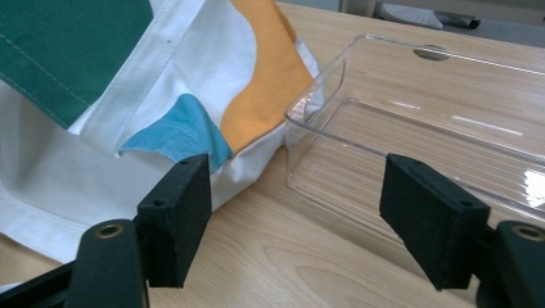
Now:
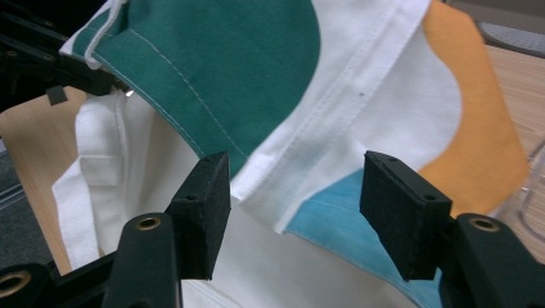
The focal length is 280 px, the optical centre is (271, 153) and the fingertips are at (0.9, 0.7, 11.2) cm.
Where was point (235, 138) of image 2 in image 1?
[74, 89]
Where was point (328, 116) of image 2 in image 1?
[143, 60]
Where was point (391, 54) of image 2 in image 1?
[193, 9]
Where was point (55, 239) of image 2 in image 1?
out of view
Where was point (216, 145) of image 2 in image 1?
[51, 94]
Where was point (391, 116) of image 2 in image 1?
[213, 61]
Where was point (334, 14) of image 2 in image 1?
out of view
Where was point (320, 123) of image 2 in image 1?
[137, 66]
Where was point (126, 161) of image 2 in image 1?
out of view
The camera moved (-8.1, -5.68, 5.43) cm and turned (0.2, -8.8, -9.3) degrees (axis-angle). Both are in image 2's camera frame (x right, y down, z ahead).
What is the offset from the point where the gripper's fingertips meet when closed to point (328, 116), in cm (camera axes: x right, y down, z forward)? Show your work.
Match in image 1: (143, 60)
Lens distortion: small
Corrected for the turn = (143, 60) rotated by (-0.2, 8.8, 9.3) degrees = (207, 51)
Shift in x = 207 - 328 = -121 px
Pixels from centre = 207 - 271 = -64 px
Depth = (focal length * move right - pixels from centre * move ahead) / shift = (280 * (-8.1) - (-64) * 5.43) / (-121) = (-2268 - (-347.52)) / (-121) = -1920.48 / (-121) = 15.9 cm
Right of the camera = (x - centre x) * depth / focal length = (328 - 271) * 15.9 / 280 = 3.2 cm
Down from the camera = (y - centre y) * depth / focal length = (116 - 153) * 15.9 / 280 = -2.1 cm
From the fingertips = (right, down, depth) - fingertips = (3.2, -2.1, 15.9) - (0.9, 0.7, 11.2) = (2.3, -2.8, 4.7) cm
Is that point where the fingertips would close? no
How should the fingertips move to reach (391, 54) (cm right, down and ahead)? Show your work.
Match in image 1: (193, 9)
Lens distortion: small
Corrected for the turn = (193, 9) rotated by (-0.2, 8.8, 9.3) degrees = (261, 7)
Shift in x = 261 - 391 = -130 px
Pixels from centre = 261 - 271 = -10 px
Depth = (focal length * move right - pixels from centre * move ahead) / shift = (280 * (-8.1) - (-10) * 5.43) / (-130) = (-2268 - (-54.3)) / (-130) = -2213.7 / (-130) = 17.0 cm
Right of the camera = (x - centre x) * depth / focal length = (391 - 271) * 17.0 / 280 = 7.3 cm
Down from the camera = (y - centre y) * depth / focal length = (54 - 153) * 17.0 / 280 = -6.0 cm
From the fingertips = (right, down, depth) - fingertips = (7.3, -6.0, 17.0) - (0.9, 0.7, 11.2) = (6.4, -6.7, 5.8) cm
Is that point where the fingertips would close? no
